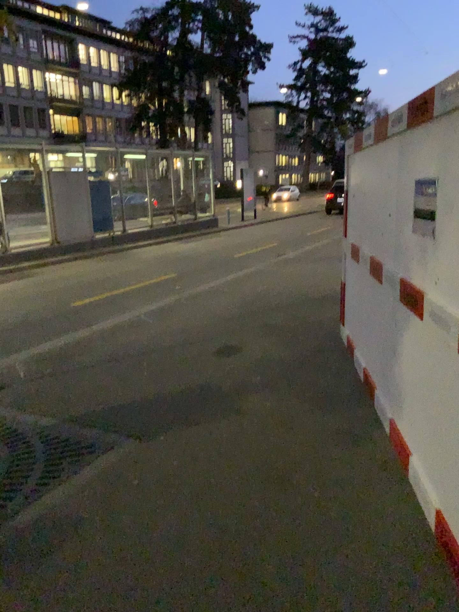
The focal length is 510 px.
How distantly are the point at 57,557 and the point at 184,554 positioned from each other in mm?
606

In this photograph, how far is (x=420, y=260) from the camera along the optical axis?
2.64m

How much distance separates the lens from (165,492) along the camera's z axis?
2.91m

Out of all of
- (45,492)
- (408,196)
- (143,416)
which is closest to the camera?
(408,196)

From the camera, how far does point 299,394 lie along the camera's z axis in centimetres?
419

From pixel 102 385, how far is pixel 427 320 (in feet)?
9.75

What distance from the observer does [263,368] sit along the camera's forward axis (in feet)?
15.8

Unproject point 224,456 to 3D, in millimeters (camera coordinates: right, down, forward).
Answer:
(-24, 1014, 3270)

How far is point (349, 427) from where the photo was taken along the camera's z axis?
11.7ft

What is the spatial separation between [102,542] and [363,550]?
4.14 feet

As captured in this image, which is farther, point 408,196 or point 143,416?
point 143,416

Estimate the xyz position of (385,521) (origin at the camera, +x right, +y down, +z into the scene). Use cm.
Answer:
(79, 113, 258)

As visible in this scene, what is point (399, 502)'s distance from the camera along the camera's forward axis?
2.72 m

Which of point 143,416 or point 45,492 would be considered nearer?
point 45,492

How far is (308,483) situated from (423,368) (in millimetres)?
940

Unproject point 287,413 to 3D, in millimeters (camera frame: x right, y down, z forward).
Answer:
(442, 866, 3844)

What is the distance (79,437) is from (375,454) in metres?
2.04

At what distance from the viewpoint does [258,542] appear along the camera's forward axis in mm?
2465

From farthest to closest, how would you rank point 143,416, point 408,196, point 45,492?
point 143,416 > point 45,492 > point 408,196

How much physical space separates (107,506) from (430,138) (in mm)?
2537

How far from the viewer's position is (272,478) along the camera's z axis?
300cm

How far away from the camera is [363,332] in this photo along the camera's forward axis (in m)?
4.28
